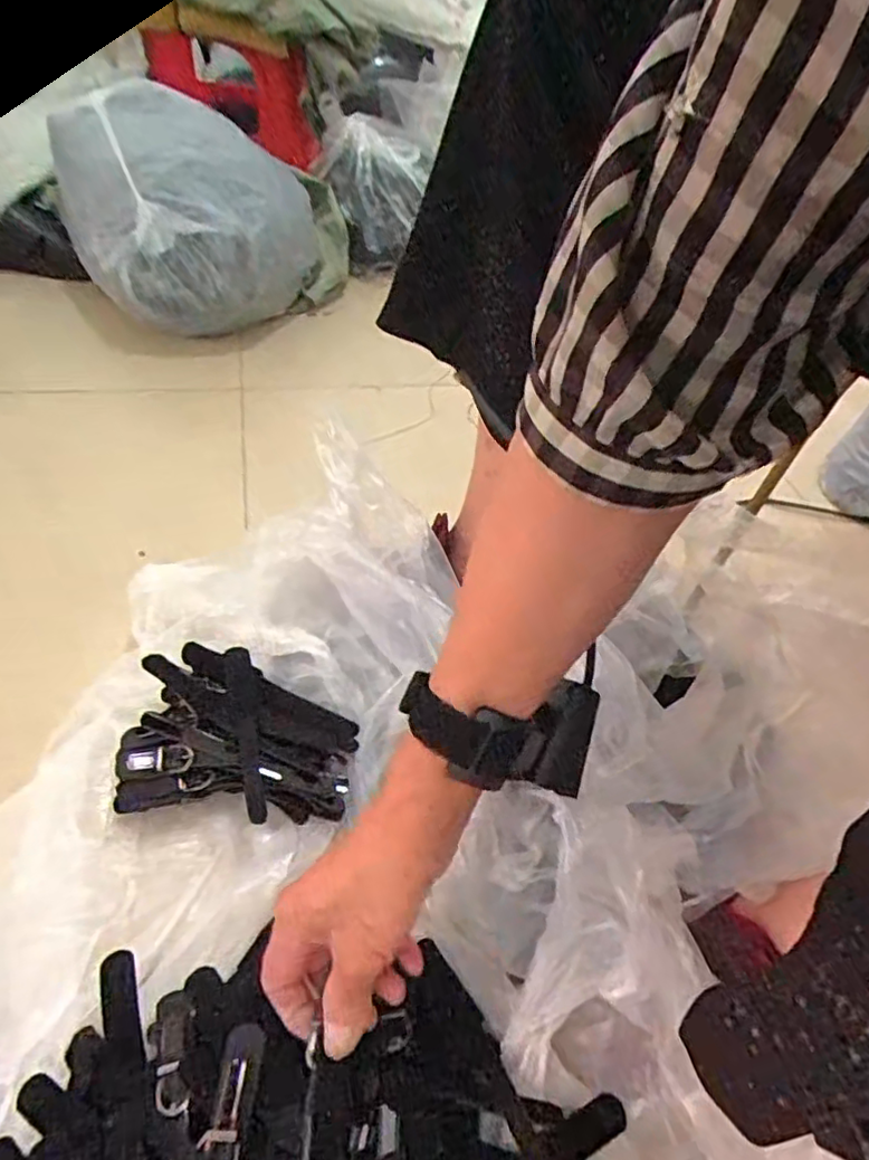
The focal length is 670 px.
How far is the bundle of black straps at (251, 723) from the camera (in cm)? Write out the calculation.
Edge pixels: (119, 744), (359, 744)
Actual size ≈ 15.8 cm
Size in the image = 359 − 119 = 240 px
Depth = focal length × actual size ÷ size in the image = 670 × 15.8 ÷ 240 = 44.1 cm
